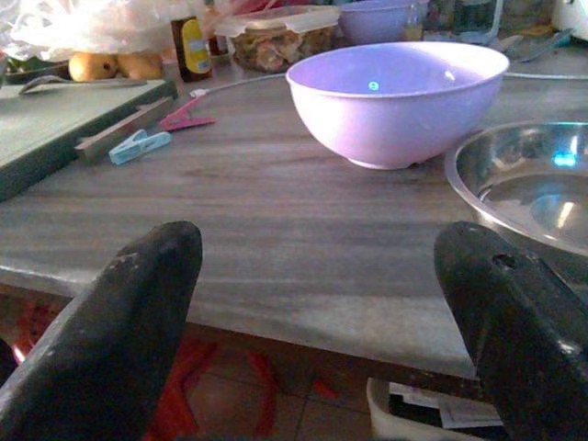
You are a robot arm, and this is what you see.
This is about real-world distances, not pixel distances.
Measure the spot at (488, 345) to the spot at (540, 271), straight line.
1.9 cm
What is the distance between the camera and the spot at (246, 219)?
22.3 cm
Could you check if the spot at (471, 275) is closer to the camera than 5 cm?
no
